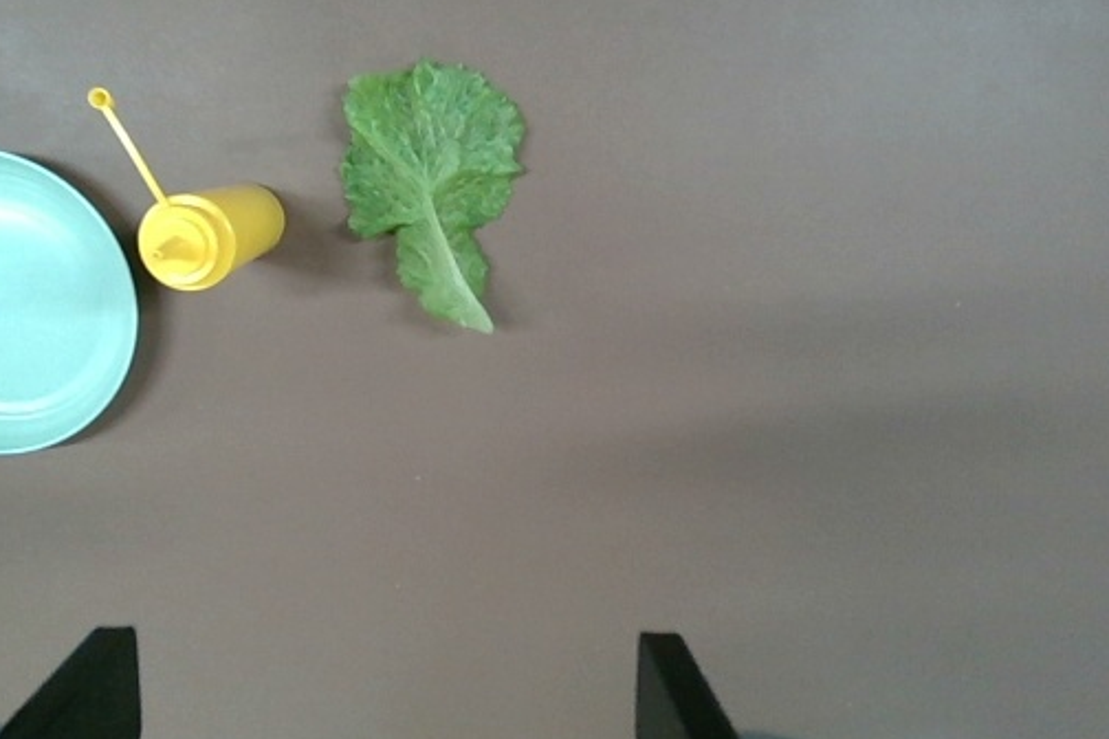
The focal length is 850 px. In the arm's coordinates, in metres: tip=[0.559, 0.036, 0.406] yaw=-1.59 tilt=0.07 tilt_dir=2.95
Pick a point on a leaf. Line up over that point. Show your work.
Leaf: pixel (430, 168)
Spot straight below the gripper: (436, 321)
Offset right in the picture ≈ -0.002 m
Offset up in the picture ≈ 0.100 m
Picture right, in the arm's axes = (cos(yaw), sin(yaw)) = (cos(-1.59), sin(-1.59)) = (-0.019, -1.000)
Picture up, in the arm's axes = (-sin(yaw), cos(yaw)) = (1.000, -0.019)
Move = offset right * picture right + offset up * picture up = -0.002 * (-0.019, -1.000) + 0.100 * (1.000, -0.019) = (0.100, 0.000) m
New position = tip + move = (0.559, 0.036) + (0.100, 0.000) = (0.659, 0.036) m
Distance to move = sqrt(0.100^2 + 0.000^2) = 0.100 m
Lined up before the move (within 0.02 m)? 0.100 >= 0.02, so no
